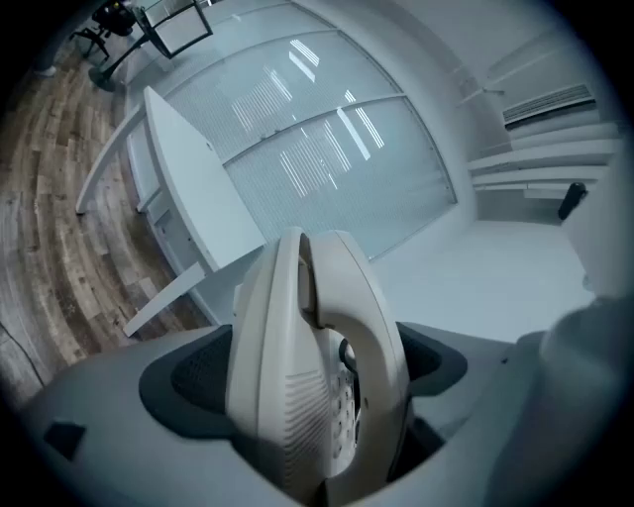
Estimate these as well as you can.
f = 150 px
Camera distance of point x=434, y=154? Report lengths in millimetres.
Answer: I'd say 989 mm.
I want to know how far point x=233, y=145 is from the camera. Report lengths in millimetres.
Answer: The camera is 799 mm from point x=233, y=145.
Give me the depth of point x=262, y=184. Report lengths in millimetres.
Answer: 896 mm or so.
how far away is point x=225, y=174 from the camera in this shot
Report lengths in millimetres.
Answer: Maybe 796 mm.
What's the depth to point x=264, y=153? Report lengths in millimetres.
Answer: It's about 861 mm away.
